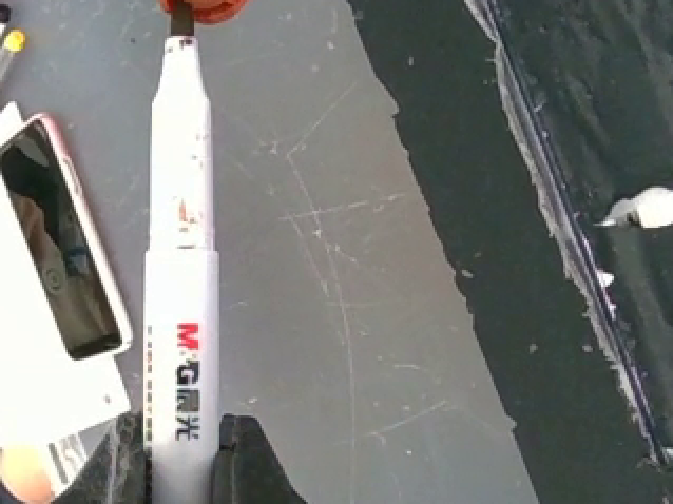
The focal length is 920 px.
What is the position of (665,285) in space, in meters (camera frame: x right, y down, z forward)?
(0.104, 0.011, 0.304)

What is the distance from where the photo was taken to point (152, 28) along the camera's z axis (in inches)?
17.92

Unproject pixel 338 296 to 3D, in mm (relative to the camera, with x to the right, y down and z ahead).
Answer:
(0, 20, 410)

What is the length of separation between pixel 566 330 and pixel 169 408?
0.240 meters

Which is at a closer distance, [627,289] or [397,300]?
[627,289]

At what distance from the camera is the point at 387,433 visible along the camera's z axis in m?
0.411

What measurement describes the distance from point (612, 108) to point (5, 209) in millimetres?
429

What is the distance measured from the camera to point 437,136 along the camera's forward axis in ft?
1.148

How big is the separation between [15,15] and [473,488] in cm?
38.4

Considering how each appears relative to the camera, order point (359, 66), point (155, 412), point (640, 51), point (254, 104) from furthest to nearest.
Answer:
point (254, 104), point (359, 66), point (640, 51), point (155, 412)

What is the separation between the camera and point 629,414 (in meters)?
0.323

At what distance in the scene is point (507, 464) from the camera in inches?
14.43

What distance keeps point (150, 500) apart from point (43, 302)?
0.517 m

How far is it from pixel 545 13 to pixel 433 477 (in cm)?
19.7

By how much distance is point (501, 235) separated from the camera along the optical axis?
0.341 m

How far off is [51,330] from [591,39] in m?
0.418

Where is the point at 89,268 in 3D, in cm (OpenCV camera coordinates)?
(-15.3, 1.0, 55.3)

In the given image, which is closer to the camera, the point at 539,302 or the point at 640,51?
the point at 640,51

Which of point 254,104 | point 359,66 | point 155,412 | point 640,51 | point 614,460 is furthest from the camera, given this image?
point 254,104

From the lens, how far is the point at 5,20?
54.9 cm

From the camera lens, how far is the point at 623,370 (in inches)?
12.62

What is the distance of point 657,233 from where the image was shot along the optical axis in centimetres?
30.1

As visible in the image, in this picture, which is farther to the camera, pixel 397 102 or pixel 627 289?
pixel 397 102
